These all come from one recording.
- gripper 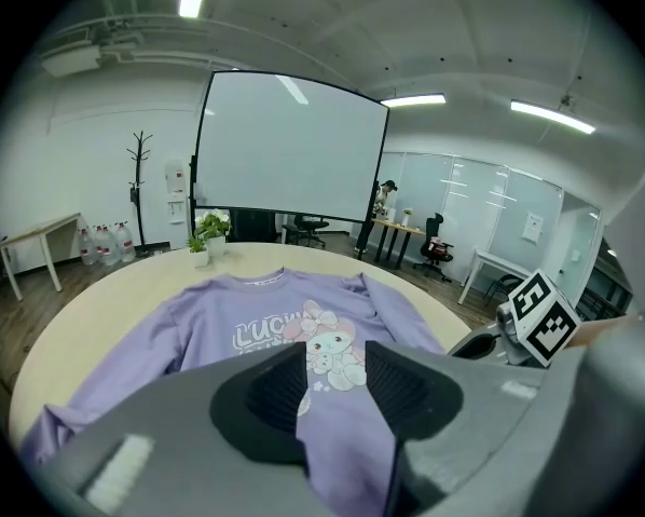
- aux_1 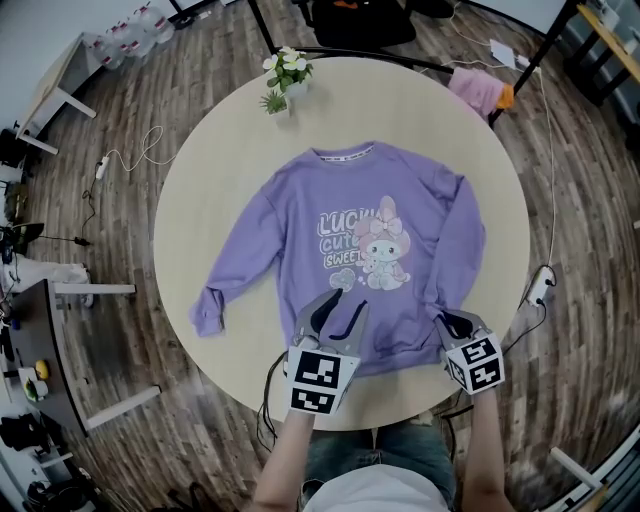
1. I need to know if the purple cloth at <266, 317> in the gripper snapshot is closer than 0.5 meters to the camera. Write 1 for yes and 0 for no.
1
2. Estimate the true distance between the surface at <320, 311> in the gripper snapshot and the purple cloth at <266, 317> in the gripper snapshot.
0.10 meters
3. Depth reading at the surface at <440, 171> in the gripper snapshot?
2.57 meters
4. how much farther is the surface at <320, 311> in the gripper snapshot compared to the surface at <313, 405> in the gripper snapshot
0.17 meters
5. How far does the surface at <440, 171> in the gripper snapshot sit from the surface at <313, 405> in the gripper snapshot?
3.89 meters
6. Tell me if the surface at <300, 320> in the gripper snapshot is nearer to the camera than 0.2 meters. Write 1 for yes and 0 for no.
0
